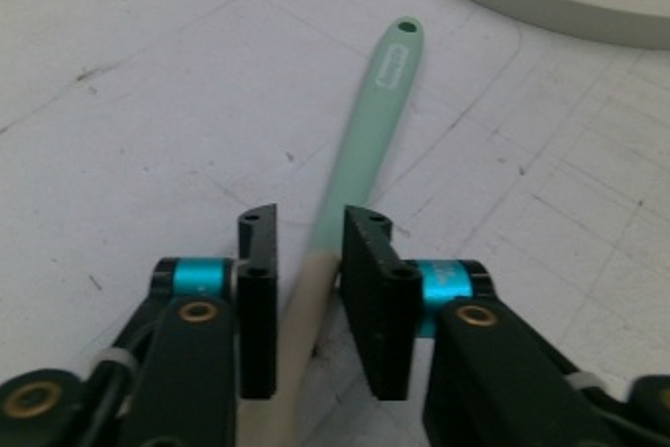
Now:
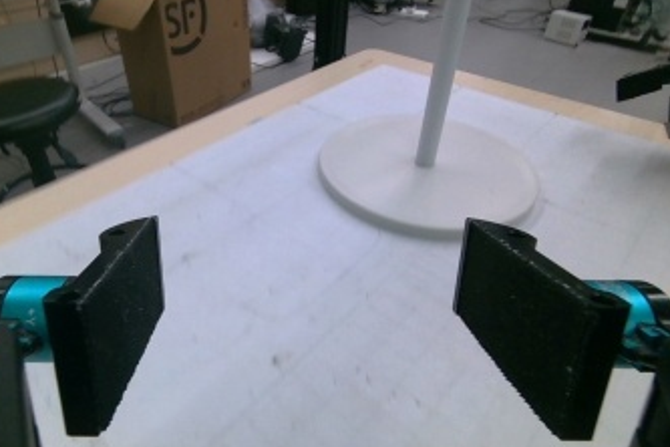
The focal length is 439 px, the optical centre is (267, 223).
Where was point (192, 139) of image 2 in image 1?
out of view
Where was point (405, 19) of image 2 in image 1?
out of view
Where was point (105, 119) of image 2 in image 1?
out of view
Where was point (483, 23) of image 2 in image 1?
out of view
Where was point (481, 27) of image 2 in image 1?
out of view
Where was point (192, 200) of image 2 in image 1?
out of view
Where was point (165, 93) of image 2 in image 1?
out of view
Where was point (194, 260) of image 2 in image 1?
[106, 82]
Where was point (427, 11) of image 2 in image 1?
out of view
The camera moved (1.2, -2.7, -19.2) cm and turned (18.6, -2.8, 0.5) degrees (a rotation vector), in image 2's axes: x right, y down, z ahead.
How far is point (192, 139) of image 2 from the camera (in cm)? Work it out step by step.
In image 1: out of view, so can't triangulate
Depth by eye ≈ 52.2 cm
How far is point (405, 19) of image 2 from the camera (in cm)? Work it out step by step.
In image 1: out of view, so can't triangulate
Depth by eye ≈ 307.5 cm
